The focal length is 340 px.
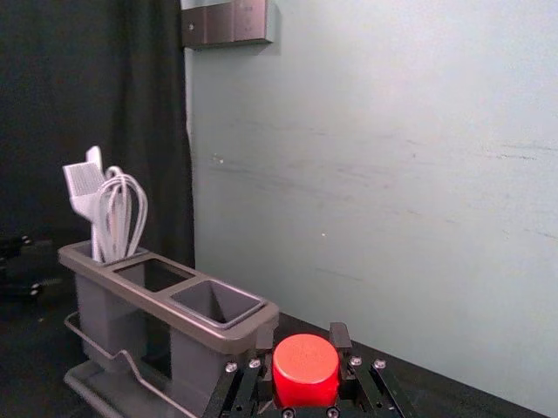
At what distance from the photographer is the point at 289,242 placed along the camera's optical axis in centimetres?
86.9

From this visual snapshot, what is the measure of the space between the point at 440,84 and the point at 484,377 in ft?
1.912

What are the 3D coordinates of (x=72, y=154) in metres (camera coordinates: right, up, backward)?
(-0.491, 0.132, -0.814)

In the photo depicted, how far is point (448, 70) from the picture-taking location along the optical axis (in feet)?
2.013

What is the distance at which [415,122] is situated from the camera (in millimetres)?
660

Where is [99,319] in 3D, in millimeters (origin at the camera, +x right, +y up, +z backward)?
(-172, -106, -329)

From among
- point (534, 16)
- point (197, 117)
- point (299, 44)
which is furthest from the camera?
point (197, 117)

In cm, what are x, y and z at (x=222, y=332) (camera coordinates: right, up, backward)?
(-3.7, -8.1, -22.5)

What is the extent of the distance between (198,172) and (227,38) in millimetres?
369

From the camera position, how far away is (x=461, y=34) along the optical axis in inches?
23.26

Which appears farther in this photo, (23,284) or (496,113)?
(496,113)

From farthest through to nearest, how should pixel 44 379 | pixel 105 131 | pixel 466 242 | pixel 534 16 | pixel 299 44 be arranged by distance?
pixel 105 131 → pixel 299 44 → pixel 466 242 → pixel 534 16 → pixel 44 379

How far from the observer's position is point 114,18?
79.5cm

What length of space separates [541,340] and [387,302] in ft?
0.913

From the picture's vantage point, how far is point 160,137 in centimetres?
92.0

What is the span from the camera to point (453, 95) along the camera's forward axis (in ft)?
2.024

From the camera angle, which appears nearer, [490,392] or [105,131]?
[490,392]

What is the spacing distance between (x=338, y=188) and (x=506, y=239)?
0.333 meters

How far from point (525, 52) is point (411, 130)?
0.679ft

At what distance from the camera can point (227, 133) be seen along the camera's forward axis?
2.972 ft

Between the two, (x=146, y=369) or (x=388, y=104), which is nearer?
(x=146, y=369)

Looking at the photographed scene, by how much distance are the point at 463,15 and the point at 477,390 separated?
0.586 meters

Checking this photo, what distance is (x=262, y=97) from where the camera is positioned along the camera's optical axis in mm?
828
